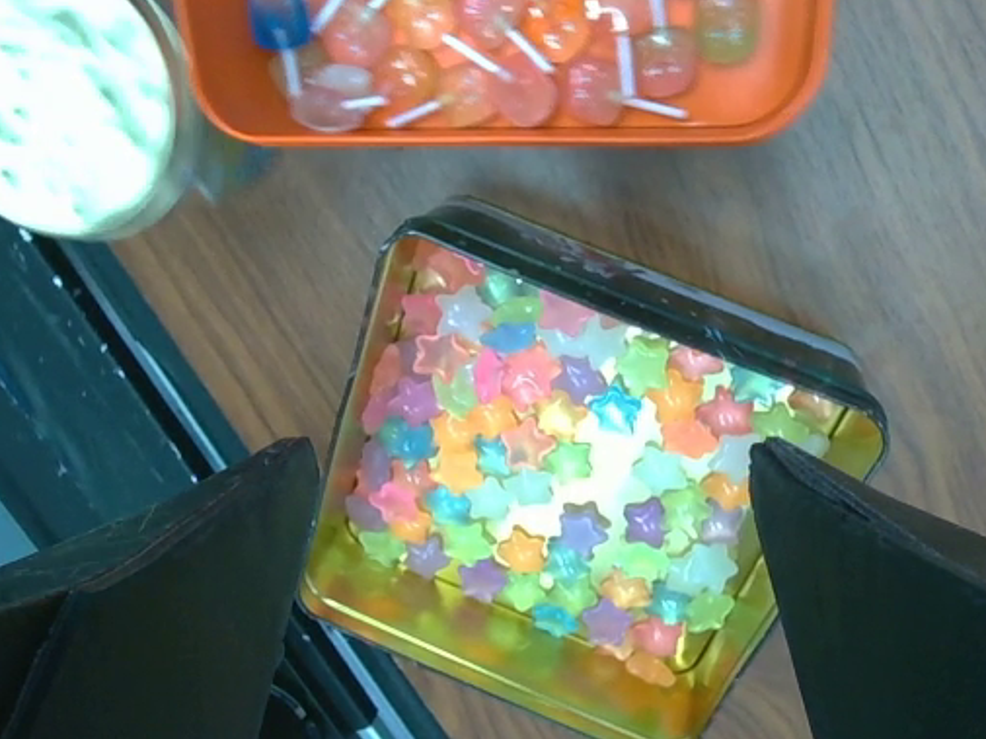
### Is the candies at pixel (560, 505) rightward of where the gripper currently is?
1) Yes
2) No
1

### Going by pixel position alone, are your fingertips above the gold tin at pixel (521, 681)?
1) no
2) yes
2

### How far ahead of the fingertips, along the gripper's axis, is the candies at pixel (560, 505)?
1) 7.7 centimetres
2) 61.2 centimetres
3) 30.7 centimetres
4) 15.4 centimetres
1

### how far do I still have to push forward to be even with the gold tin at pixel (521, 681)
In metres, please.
0.019 metres

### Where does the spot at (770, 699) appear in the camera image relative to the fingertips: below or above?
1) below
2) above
1

